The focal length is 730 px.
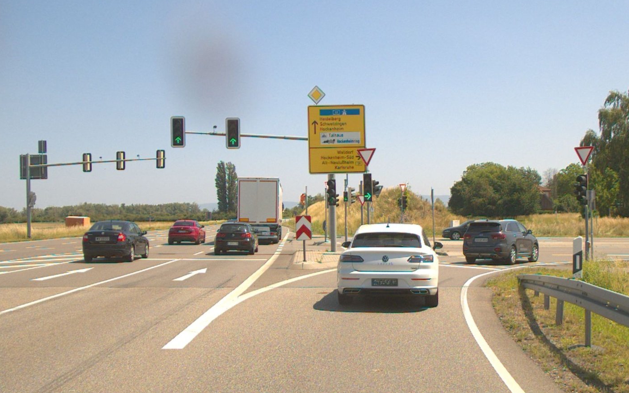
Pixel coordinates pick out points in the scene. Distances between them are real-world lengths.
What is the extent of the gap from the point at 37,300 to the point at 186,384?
8146 millimetres

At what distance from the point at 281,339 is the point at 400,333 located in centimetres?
168

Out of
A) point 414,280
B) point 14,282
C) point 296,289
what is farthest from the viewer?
point 14,282

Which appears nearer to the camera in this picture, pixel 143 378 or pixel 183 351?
pixel 143 378

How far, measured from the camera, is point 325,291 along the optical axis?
15.6 meters

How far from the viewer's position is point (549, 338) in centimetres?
976

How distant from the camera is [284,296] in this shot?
47.3 feet

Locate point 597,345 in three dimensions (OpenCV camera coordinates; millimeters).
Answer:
(3517, 1765, 8846)

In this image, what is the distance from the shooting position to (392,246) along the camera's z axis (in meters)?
12.0

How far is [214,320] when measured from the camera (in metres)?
11.1

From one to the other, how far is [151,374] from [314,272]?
13854 mm

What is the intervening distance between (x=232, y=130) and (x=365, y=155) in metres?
6.48

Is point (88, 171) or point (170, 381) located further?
point (88, 171)

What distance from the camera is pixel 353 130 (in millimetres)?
33492

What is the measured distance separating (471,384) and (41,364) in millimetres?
4509

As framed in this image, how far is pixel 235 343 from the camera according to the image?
9.02 m

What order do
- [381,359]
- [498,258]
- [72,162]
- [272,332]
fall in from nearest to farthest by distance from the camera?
[381,359], [272,332], [498,258], [72,162]

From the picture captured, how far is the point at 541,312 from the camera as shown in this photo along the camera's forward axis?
40.6 ft

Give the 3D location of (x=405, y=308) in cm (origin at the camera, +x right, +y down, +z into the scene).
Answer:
(159, 186, 1253)

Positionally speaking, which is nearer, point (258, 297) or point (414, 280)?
point (414, 280)

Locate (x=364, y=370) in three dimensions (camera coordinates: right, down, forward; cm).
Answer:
(52, 171, 741)

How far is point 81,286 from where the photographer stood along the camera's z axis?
16.8 m

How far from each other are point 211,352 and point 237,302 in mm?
5158
